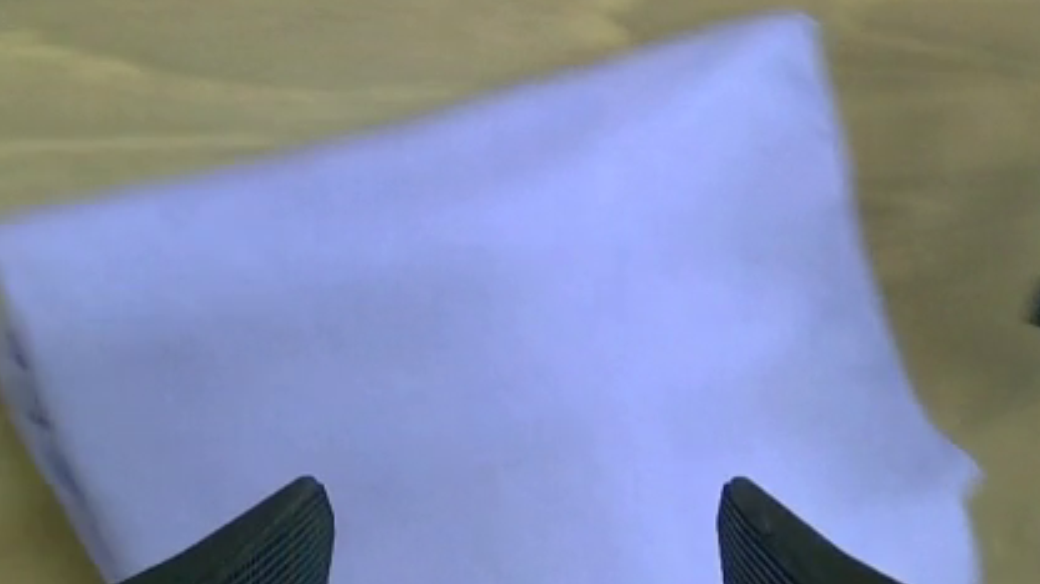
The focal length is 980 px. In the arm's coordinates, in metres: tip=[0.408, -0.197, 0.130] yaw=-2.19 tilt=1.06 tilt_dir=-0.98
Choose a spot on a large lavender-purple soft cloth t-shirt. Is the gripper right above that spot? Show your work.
Large lavender-purple soft cloth t-shirt: at (534, 313)
Going straight down, the gripper lands at: (295, 481)
Offset right in the picture ≈ 0.066 m
Offset up in the picture ≈ 0.047 m
Picture right, in the arm's axes = (cos(yaw), sin(yaw)) = (cos(-2.19), sin(-2.19)) = (-0.580, -0.814)
Picture up, in the arm's axes = (-sin(yaw), cos(yaw)) = (0.814, -0.580)
Move = offset right × picture right + offset up × picture up = 0.066 × (-0.580, -0.814) + 0.047 × (0.814, -0.580) = (0.000, -0.081) m
New position = tip + move = (0.408, -0.197) + (0.000, -0.081) = (0.408, -0.278) m
Length of the move = √(0.000² + (-0.081)²) = 0.081 m
Lined up (within 0.02 m)? 0.081 ≥ 0.02, so no
